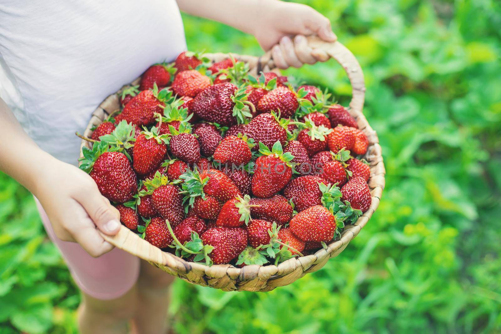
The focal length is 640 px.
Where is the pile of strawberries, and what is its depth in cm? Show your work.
Position in the image: (231, 163)
Edge pixels: (89, 140), (367, 186)
Span in the image = √((367 − 89)² + (186 − 140)²) = 282 px
Physical span ≈ 28.5 cm
Distance from the camera = focal length × physical span ÷ span in the image = 640 × 28.5 ÷ 282 = 64.7 cm
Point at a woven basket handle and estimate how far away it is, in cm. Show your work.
Position in the image: (339, 57)
Edge pixels: (269, 50), (363, 77)
Span in the image = √((363 − 269)² + (77 − 50)²) = 98 px
Physical span ≈ 11.3 cm
Distance from the camera = focal length × physical span ÷ span in the image = 640 × 11.3 ÷ 98 = 73.8 cm
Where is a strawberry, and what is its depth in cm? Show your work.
Position in the image: (223, 104)
Edge pixels: (193, 102), (253, 106)
Span in the image = √((253 − 193)² + (106 − 102)²) = 60 px
Physical span ≈ 6.4 cm
Distance from the camera = focal length × physical span ÷ span in the image = 640 × 6.4 ÷ 60 = 68.3 cm
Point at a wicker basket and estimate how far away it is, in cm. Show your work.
Position in the image: (293, 264)
Edge pixels: (171, 274), (364, 96)
Span in the image = √((364 − 171)² + (274 − 96)²) = 263 px
Physical span ≈ 24.4 cm
Distance from the camera = focal length × physical span ÷ span in the image = 640 × 24.4 ÷ 263 = 59.4 cm
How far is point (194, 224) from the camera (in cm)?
61.8
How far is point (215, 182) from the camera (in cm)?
61.8
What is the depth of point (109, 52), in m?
0.672
